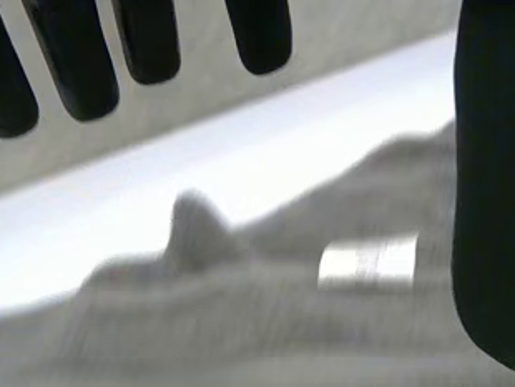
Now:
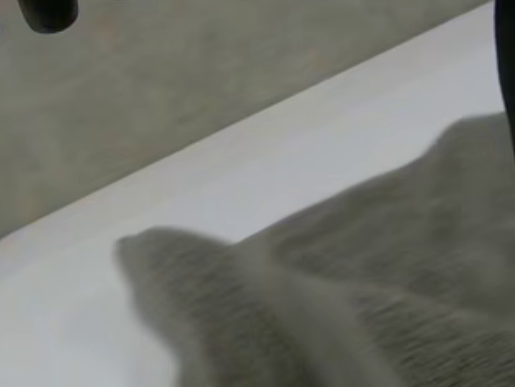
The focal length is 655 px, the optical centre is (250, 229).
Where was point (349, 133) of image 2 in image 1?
[45, 246]
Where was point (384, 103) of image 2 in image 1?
[87, 216]
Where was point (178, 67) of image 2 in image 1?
out of view
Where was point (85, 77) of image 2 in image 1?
out of view
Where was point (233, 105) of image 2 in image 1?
out of view
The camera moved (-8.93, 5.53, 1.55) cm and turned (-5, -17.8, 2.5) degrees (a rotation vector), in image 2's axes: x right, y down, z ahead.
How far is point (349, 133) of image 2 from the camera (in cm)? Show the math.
Same point in image 1: (45, 246)
Lens distortion: small
With the camera's turn undone = (45, 246) rotated by (5, 17.8, -2.5) degrees = (254, 193)
Disparity in x = 254 − 349 = -95 px
Pixels from centre = 254 − 250 = 4 px
Depth = (focal length × move right − pixels from centre × move ahead) / disparity = (655 × (-8.93) − 4 × 1.55) / (-95) = (-5849.15 − 6.2) / (-95) = -5855.35 / (-95) = 61.6 cm
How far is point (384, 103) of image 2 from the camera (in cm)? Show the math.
Same point in image 1: (87, 216)
Lens distortion: small
With the camera's turn undone = (87, 216) rotated by (5, 17.8, -2.5) degrees = (292, 162)
Disparity in x = 292 − 384 = -92 px
Pixels from centre = 292 − 250 = 42 px
Depth = (focal length × move right − pixels from centre × move ahead) / disparity = (655 × (-8.93) − 42 × 1.55) / (-92) = (-5849.15 − 65.1) / (-92) = -5914.25 / (-92) = 64.3 cm
